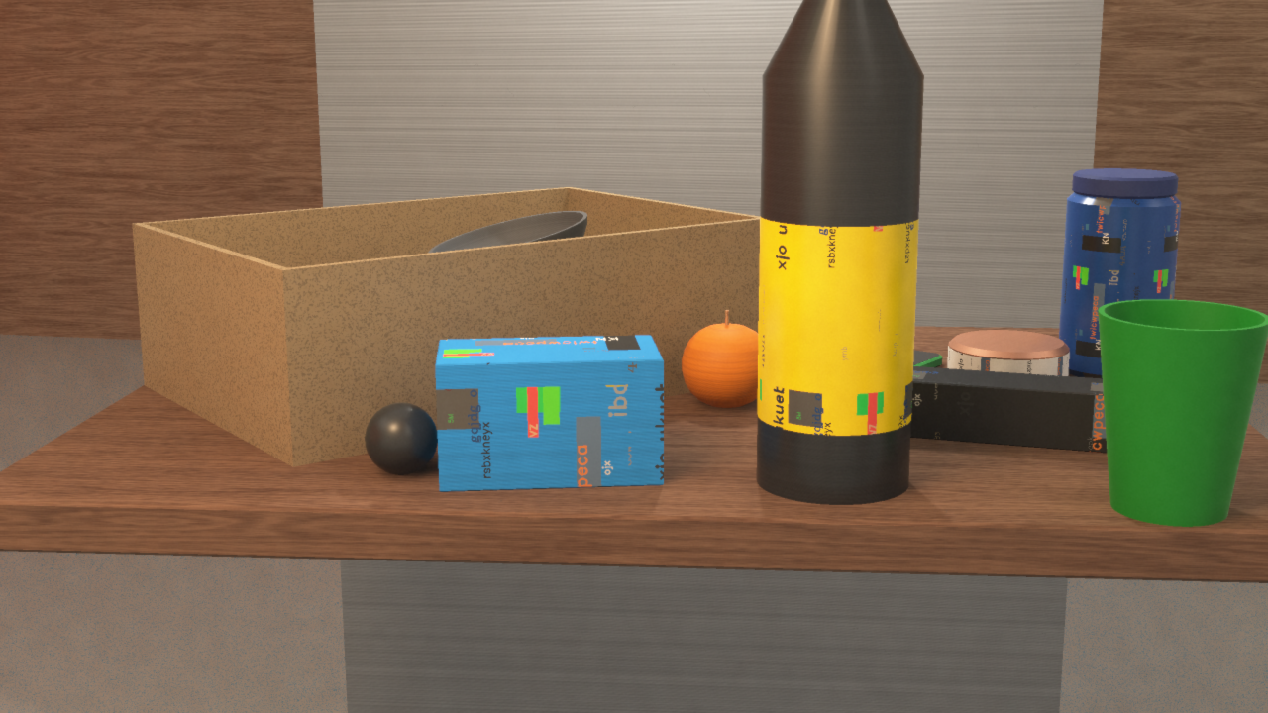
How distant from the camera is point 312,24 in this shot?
4.17 m

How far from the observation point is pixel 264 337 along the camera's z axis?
93.2cm

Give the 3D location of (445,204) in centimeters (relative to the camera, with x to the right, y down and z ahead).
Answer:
(-15.3, -12.4, 124.4)

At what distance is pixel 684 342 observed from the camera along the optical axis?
3.571 ft

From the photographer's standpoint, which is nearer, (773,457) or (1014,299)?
(773,457)

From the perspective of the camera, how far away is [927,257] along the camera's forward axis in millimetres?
1587

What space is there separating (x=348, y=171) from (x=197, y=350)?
0.62 meters

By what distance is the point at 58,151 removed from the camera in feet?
14.43

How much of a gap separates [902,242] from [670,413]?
0.27m

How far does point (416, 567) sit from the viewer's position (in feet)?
5.61

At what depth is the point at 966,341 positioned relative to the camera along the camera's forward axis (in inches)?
43.37

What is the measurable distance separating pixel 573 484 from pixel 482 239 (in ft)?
1.15

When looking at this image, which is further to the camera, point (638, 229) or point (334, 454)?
point (638, 229)

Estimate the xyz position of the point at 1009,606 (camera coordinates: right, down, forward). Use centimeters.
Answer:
(40.8, 27.2, 166.2)

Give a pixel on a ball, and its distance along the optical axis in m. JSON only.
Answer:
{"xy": [401, 439], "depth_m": 0.883}

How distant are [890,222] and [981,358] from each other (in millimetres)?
284

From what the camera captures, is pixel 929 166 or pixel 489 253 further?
pixel 929 166

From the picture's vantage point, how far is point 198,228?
112.4cm

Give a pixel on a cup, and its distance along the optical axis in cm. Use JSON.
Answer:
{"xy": [1177, 405], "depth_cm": 79.0}
